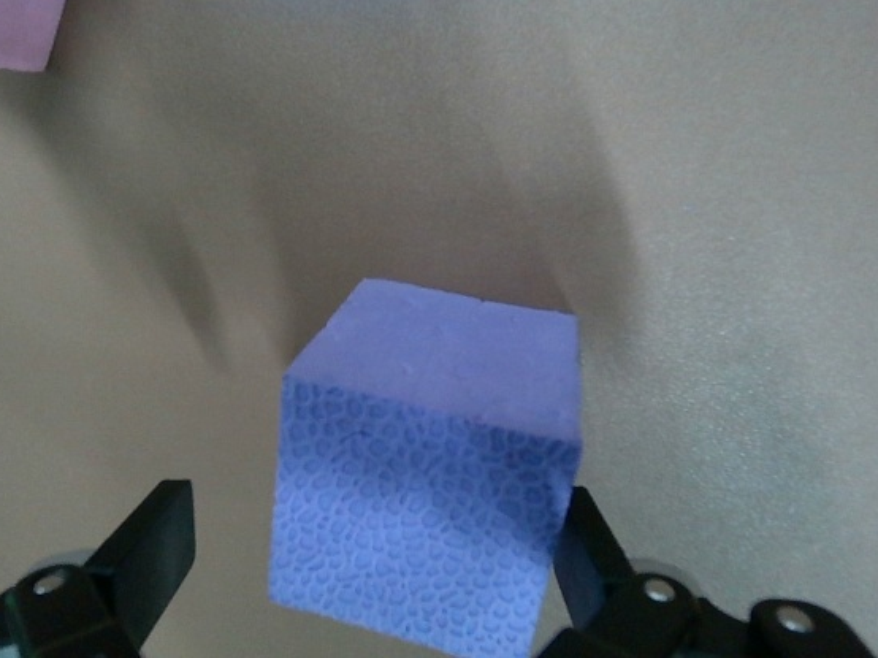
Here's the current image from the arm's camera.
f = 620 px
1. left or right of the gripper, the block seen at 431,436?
right
